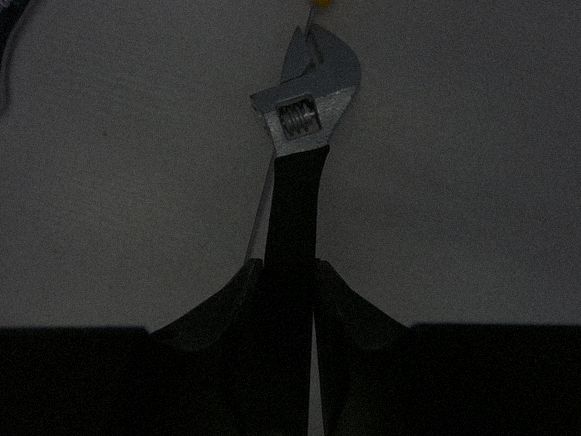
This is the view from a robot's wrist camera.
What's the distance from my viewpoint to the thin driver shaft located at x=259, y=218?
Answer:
0.204 metres
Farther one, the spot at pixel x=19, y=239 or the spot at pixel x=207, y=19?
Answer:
The spot at pixel x=19, y=239
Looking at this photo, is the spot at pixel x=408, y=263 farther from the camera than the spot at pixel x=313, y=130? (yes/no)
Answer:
Yes
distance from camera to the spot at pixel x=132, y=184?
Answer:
0.188 metres
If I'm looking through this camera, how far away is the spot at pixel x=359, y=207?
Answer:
0.209 metres
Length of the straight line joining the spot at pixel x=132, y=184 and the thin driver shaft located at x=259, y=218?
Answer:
0.070 metres
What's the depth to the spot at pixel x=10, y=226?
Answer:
0.188 metres
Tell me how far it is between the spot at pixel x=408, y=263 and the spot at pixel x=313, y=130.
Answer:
0.110 metres
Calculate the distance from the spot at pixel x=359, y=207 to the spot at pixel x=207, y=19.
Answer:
0.124 metres
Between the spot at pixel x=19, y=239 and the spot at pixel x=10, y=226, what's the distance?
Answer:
0.008 metres
